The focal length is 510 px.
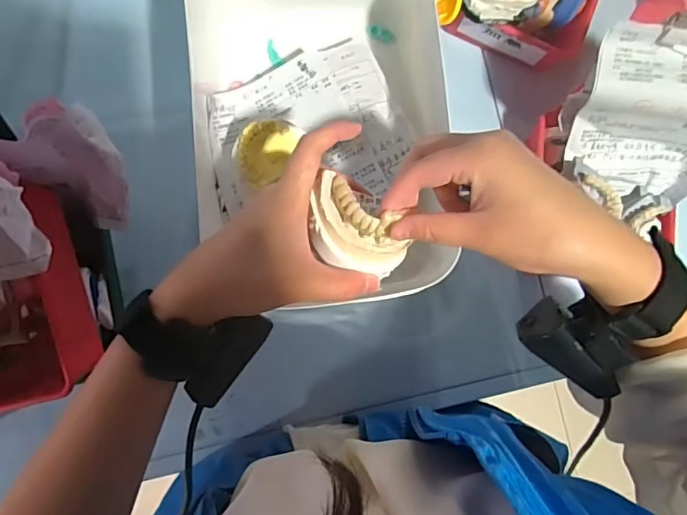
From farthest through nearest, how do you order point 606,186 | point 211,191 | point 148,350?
point 606,186
point 211,191
point 148,350

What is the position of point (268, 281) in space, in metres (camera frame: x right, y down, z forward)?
(-0.045, 0.015, 0.307)

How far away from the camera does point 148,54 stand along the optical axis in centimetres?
56.9

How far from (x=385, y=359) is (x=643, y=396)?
0.26 m

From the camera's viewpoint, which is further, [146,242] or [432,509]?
[146,242]

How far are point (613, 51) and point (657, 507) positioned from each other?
368mm

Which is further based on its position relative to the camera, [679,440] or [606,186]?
[606,186]

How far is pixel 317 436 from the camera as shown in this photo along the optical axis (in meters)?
0.45

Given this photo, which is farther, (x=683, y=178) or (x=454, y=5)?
(x=683, y=178)

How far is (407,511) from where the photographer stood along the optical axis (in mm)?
238

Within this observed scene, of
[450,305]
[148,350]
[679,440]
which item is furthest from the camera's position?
[450,305]

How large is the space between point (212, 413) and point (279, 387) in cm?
7.3

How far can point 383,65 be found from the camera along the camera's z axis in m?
0.54

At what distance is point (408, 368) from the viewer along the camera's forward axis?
56.8 centimetres

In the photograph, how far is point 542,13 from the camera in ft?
1.85

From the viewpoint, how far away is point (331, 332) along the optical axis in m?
0.56

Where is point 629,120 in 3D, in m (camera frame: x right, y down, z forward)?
(0.269, -0.129, 0.480)

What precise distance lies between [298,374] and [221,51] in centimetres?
33.7

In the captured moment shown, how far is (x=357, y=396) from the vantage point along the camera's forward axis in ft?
1.84

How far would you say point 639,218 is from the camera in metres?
0.53

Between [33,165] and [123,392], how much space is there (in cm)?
20.6

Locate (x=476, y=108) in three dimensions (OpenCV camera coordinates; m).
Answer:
(0.163, -0.183, 0.627)

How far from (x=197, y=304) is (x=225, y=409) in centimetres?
27.4
